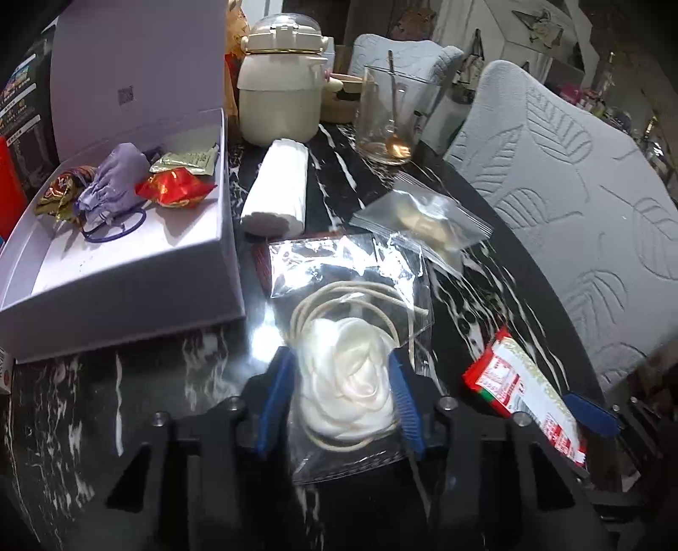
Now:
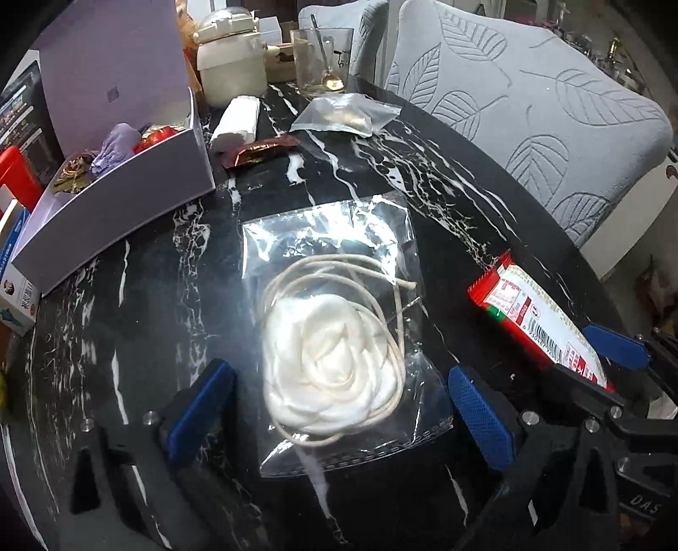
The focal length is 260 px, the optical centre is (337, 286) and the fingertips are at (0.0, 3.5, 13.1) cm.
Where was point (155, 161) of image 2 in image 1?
[172, 270]
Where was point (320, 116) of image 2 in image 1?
[396, 215]
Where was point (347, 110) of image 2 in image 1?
[439, 228]
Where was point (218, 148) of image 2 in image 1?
[250, 229]
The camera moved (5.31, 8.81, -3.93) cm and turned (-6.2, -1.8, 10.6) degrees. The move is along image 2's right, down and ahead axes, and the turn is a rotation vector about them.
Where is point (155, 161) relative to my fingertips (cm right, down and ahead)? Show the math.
Same point in image 1: (172, 270)
Lens distortion: too large to triangulate
Estimated depth ~ 13.5 cm
Right of the camera ~ -12.9 cm
Down from the camera ~ -8.9 cm
Offset = (right, down, depth) - fingertips = (-12.9, -8.9, 13.5) - (0.0, 3.5, 13.1) = (-12.9, -12.4, 0.4) cm
Between the fingers? no
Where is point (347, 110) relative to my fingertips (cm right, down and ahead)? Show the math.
Same point in image 1: (439, 228)
Lens distortion: noticeable, but triangulation still works here
With the camera's turn undone = (439, 228) rotated by (6.2, 1.8, -10.6) degrees = (437, 177)
Parallax in x = 437 - 347 = 90 px
Pixels from centre = 437 - 337 = 100 px
Depth = (focal length * move right - pixels from centre * move ahead) / parallax = (260 * 5.31 - 100 * (-3.93)) / 90 = (1380.6 - (-393)) / 90 = 1773.6 / 90 = 19.7 cm
Right of the camera ~ 0.9 cm
Down from the camera ~ -16.0 cm
Offset = (right, down, depth) - fingertips = (0.9, -16.0, 19.7) - (0.0, 3.5, 13.1) = (0.9, -19.5, 6.6) cm
Between the fingers? no
